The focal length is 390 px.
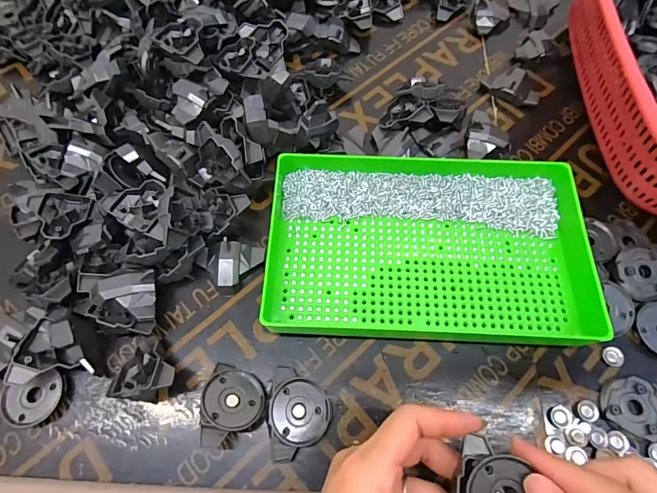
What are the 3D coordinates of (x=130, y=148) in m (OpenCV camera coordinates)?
(-0.165, -0.082, 0.325)

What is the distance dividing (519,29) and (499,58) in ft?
0.191

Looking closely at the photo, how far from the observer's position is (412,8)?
471mm

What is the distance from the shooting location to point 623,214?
13.98 inches

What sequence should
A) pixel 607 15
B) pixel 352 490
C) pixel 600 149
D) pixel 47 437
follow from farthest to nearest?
pixel 600 149, pixel 607 15, pixel 47 437, pixel 352 490

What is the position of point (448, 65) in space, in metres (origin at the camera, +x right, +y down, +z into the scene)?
(0.131, -0.198, 0.429)

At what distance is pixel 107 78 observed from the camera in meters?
0.341

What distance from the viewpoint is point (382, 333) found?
30.3cm

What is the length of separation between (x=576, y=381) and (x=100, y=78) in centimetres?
45.9

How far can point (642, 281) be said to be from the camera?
0.312 metres

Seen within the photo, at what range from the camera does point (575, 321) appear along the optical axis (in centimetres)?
30.2

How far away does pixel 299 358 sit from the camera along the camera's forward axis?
302 millimetres

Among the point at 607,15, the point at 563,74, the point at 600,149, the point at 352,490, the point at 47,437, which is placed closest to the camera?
the point at 352,490

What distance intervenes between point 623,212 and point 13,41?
637 millimetres

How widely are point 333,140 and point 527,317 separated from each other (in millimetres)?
222

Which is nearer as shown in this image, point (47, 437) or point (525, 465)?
point (525, 465)

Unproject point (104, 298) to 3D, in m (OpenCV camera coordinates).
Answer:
(-0.165, 0.038, 0.286)

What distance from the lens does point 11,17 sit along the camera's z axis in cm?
44.5

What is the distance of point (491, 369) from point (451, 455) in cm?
8.6

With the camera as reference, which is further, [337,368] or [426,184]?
[426,184]

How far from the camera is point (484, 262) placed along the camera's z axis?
322 mm

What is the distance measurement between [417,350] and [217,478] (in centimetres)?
17.0

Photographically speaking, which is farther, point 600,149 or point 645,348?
point 600,149
